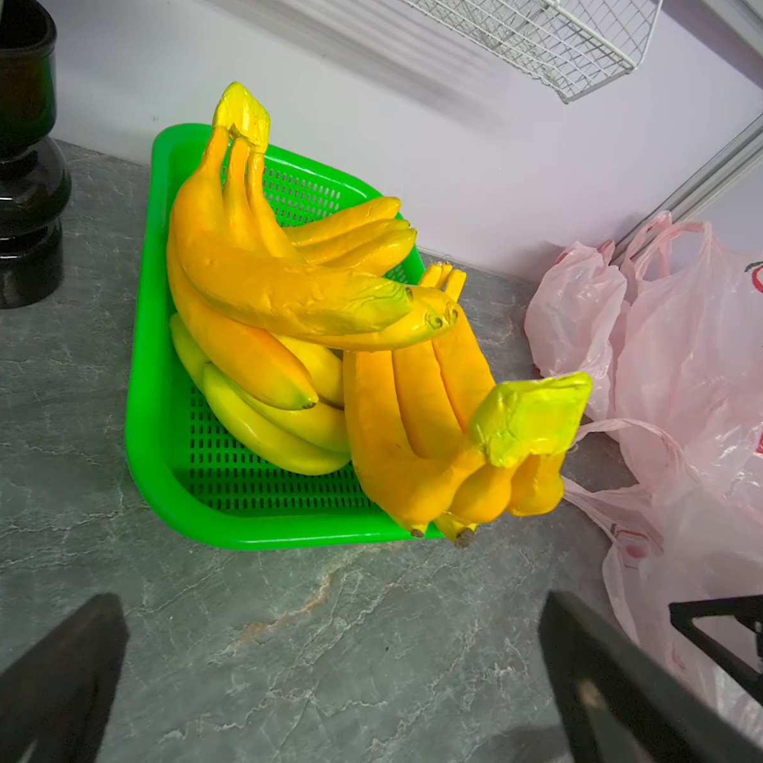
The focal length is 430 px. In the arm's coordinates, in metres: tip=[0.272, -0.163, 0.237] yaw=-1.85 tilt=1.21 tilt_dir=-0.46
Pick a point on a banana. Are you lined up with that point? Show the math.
Banana: at (281, 449)
Where the gripper would land if it went straight down: (156, 704)
Gap right in the image ≈ 0.044 m
Gap up in the image ≈ 0.137 m
Image right, in the arm's axes = (cos(yaw), sin(yaw)) = (cos(-1.85), sin(-1.85)) = (-0.276, -0.961)
Image up, in the arm's axes = (-sin(yaw), cos(yaw)) = (0.961, -0.276)
Move = gap right × image right + gap up × image up = 0.044 × (-0.276, -0.961) + 0.137 × (0.961, -0.276) = (0.120, -0.080) m
Goal = tip + move = (0.272, -0.163) + (0.120, -0.080) = (0.392, -0.243) m
Length of the move = √(0.120² + (-0.080)²) = 0.144 m
Lined up (within 0.02 m)? 0.144 ≥ 0.02, so no
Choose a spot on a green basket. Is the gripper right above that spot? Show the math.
Green basket: at (218, 494)
Where the gripper would land if it went straight down: (156, 704)
Gap right in the image ≈ 0.014 m
Gap up in the image ≈ 0.123 m
Image right, in the arm's axes = (cos(yaw), sin(yaw)) = (cos(-1.85), sin(-1.85)) = (-0.276, -0.961)
Image up, in the arm's axes = (-sin(yaw), cos(yaw)) = (0.961, -0.276)
Move = gap right × image right + gap up × image up = 0.014 × (-0.276, -0.961) + 0.123 × (0.961, -0.276) = (0.114, -0.047) m
Goal = tip + move = (0.272, -0.163) + (0.114, -0.047) = (0.386, -0.210) m
Length of the move = √(0.114² + (-0.047)²) = 0.123 m
Lined up (within 0.02 m)? 0.123 ≥ 0.02, so no
